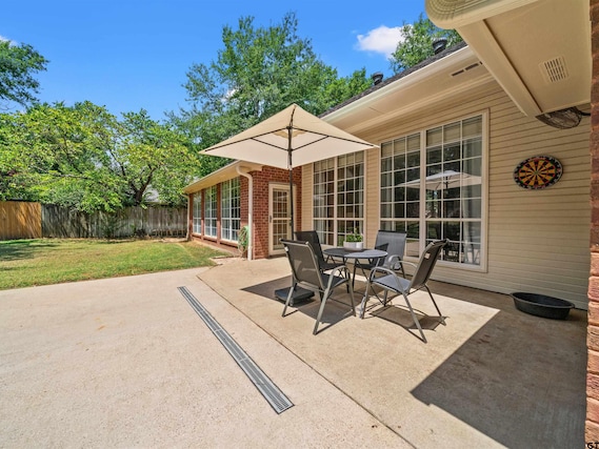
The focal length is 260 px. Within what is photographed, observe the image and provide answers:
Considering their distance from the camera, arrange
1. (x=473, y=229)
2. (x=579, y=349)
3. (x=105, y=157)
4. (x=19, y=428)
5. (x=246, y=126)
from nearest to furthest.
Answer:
(x=19, y=428) < (x=579, y=349) < (x=473, y=229) < (x=105, y=157) < (x=246, y=126)

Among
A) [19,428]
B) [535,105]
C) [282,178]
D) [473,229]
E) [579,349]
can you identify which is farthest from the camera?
[282,178]

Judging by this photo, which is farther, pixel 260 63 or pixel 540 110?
pixel 260 63

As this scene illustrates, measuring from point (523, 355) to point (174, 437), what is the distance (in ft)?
9.54

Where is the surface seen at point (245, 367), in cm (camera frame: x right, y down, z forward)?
(-47, 123, 221)

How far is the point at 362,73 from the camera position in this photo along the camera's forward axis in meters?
18.9

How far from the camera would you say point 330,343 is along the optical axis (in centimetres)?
263

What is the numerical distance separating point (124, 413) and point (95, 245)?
37.2ft

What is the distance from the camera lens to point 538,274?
3.95 metres

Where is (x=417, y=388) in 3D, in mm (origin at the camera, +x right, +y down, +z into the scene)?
(862, 1216, 1979)

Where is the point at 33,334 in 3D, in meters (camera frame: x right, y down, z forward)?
(-2.96, 1.22, 2.70)

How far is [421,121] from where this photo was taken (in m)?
5.06

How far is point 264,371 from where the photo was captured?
7.08 feet

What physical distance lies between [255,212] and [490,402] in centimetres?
615

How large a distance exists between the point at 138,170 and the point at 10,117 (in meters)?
5.08

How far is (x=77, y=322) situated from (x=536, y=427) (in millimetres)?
4388

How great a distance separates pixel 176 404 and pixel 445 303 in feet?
11.7

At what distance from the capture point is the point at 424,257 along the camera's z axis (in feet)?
9.17

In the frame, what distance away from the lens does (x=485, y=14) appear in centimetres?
156

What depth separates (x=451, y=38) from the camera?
593 inches

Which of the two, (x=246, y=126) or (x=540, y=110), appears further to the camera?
(x=246, y=126)

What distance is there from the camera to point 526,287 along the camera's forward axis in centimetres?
405

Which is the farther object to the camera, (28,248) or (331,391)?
(28,248)
